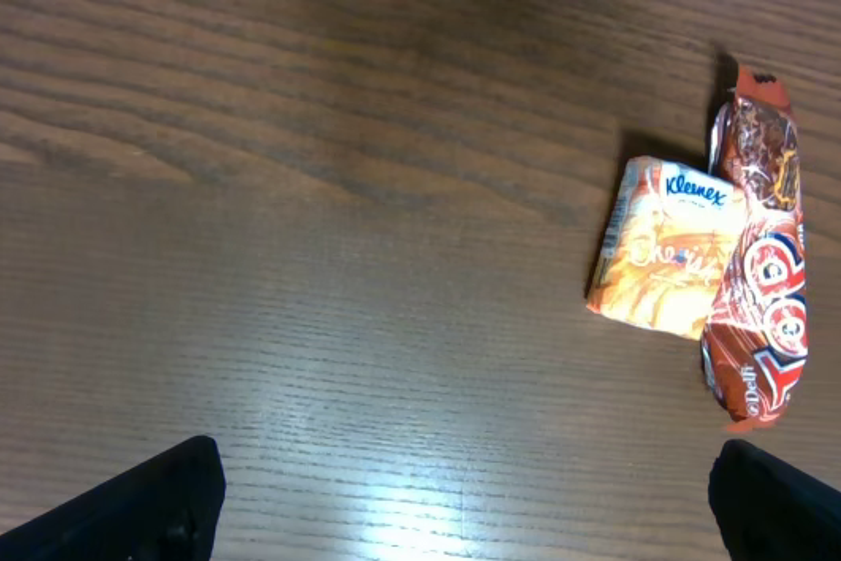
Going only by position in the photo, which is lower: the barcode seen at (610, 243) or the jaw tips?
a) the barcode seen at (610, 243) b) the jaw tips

b

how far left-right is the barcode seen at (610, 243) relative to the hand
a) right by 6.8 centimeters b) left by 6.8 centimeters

a

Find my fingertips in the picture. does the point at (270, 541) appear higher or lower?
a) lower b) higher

a

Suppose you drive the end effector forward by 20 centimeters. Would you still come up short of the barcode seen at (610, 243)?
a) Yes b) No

b

